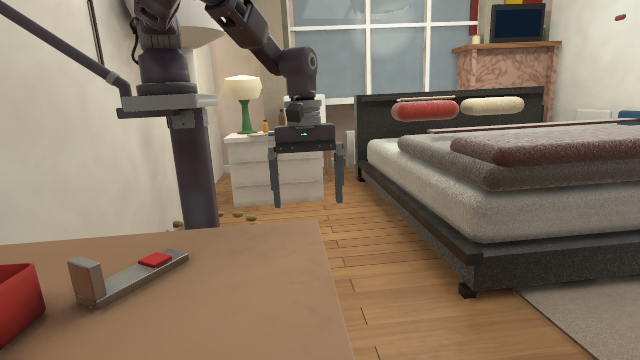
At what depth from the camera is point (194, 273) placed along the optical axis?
1.256 ft

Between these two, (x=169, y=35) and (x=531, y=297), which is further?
(x=531, y=297)

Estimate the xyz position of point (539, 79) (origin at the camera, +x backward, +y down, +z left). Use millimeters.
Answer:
(-4586, -1339, -2925)

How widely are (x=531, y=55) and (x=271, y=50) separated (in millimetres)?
5031

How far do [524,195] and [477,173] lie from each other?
236 millimetres

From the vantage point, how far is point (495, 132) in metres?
2.68

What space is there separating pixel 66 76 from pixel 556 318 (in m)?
2.28

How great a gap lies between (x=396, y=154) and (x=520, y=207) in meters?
1.26

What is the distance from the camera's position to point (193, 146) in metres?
0.90

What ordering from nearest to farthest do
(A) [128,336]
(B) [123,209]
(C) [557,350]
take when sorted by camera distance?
(A) [128,336], (C) [557,350], (B) [123,209]

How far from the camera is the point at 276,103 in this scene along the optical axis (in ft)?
14.25

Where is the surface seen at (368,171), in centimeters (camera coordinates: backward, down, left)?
(-336.0, -8.3, -47.4)

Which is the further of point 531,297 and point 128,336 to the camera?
point 531,297

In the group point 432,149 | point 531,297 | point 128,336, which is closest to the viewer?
point 128,336

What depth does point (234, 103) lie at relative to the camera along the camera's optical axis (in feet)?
14.93

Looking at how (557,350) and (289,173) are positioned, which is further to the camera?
(289,173)

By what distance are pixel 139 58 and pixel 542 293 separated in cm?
185.3

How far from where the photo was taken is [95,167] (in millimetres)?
1596

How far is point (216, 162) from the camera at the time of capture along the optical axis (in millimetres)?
4278

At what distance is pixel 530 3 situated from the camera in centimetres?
435.8

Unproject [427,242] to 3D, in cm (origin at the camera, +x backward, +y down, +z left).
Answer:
(-210.2, 38.2, -65.7)

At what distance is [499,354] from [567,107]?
4291mm

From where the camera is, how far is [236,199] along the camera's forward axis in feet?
10.40
